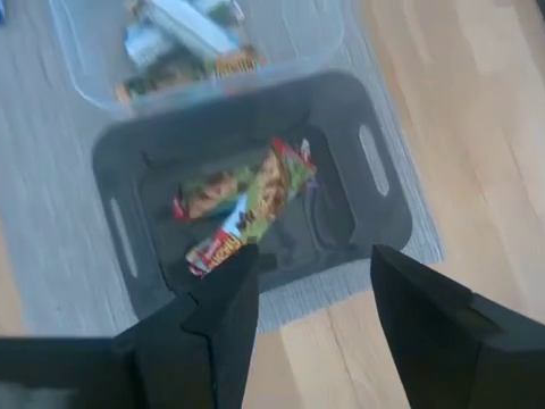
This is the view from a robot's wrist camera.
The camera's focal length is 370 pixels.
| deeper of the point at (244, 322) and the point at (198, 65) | the point at (198, 65) |
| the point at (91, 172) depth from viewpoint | 30 centimetres |
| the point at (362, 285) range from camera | 33 centimetres |
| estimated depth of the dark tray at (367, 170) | 29 centimetres |
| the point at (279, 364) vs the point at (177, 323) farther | the point at (279, 364) |
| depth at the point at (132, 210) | 30 centimetres |
